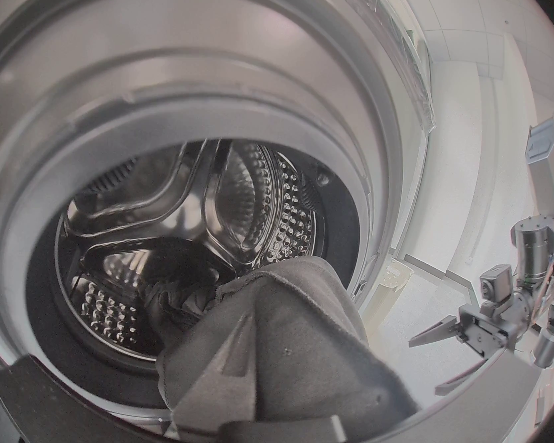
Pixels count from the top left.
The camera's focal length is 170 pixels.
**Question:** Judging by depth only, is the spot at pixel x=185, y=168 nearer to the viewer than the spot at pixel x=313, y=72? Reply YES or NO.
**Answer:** NO

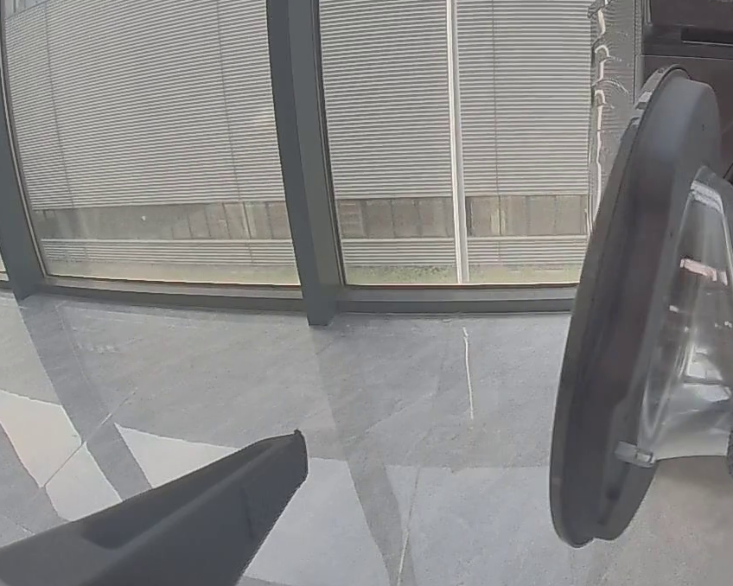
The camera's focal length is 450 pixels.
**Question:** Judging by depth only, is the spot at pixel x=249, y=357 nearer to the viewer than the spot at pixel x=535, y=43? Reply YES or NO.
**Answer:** NO

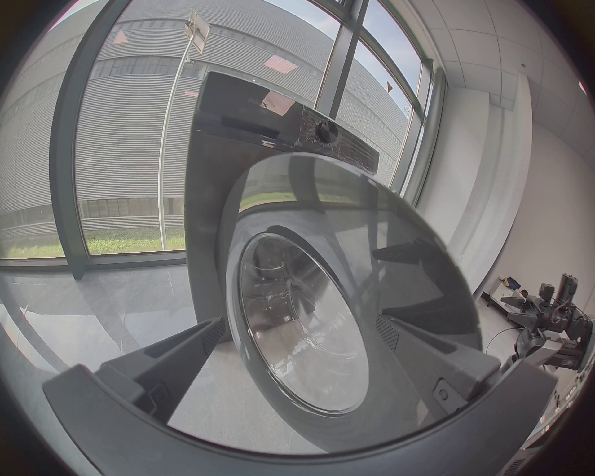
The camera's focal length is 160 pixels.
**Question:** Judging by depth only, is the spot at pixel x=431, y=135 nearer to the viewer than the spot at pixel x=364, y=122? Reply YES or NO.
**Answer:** NO

